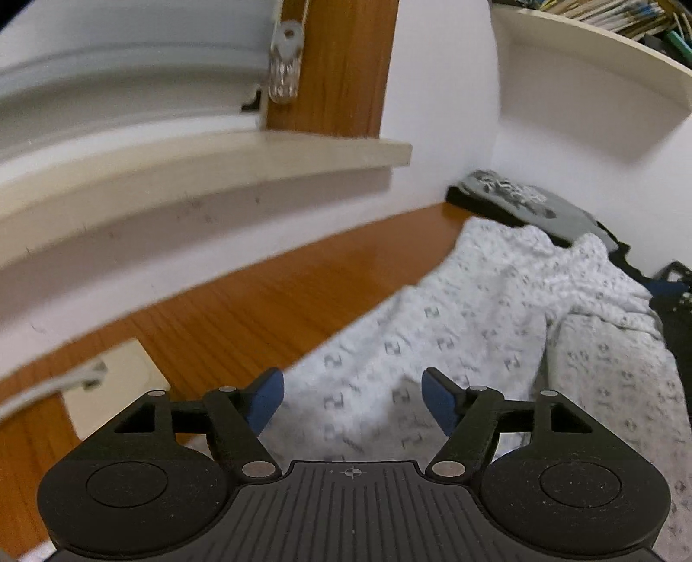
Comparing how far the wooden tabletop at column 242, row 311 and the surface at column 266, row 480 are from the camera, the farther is the wooden tabletop at column 242, row 311.
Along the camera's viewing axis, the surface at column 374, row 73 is 279 millimetres out.
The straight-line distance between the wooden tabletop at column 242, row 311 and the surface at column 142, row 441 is 171 millimetres.
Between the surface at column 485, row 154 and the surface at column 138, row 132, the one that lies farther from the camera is the surface at column 485, row 154.
